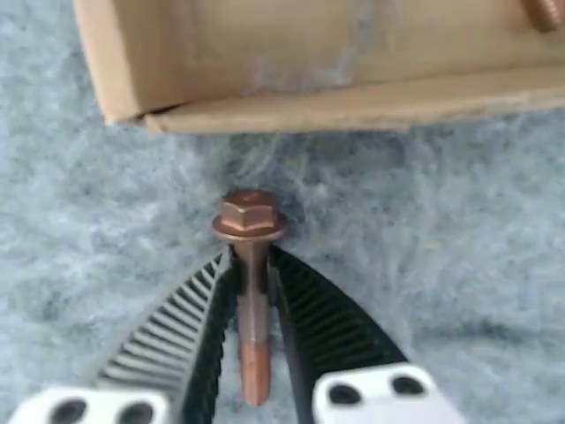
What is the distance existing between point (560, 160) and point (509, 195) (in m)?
0.017

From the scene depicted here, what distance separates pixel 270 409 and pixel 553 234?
11.3cm

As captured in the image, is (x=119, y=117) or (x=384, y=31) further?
(x=384, y=31)

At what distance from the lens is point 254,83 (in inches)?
4.33

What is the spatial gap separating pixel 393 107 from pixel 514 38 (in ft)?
0.196

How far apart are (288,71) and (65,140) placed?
67 millimetres

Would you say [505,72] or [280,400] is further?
[280,400]

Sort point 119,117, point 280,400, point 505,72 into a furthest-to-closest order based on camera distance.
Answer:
point 280,400 → point 505,72 → point 119,117

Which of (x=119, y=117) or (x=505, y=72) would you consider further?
(x=505, y=72)

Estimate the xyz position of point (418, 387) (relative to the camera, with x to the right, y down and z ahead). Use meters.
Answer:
(0.026, 0.032, 0.075)

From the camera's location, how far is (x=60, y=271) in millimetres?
129

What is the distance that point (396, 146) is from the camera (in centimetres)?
11.6

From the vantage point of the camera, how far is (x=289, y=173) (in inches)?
4.67

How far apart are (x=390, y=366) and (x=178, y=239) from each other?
75 millimetres

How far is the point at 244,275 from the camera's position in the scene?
0.118m

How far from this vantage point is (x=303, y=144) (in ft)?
0.379

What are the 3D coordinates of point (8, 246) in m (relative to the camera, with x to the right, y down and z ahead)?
(-0.086, 0.010, 0.125)

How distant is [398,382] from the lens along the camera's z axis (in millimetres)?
76

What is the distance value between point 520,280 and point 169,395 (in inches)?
4.47

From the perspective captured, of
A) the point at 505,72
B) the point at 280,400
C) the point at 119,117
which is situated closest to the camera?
the point at 119,117

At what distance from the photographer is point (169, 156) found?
0.118 metres

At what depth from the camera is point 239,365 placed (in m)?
0.137

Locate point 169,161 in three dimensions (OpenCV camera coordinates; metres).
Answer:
(-0.034, -0.016, 0.118)
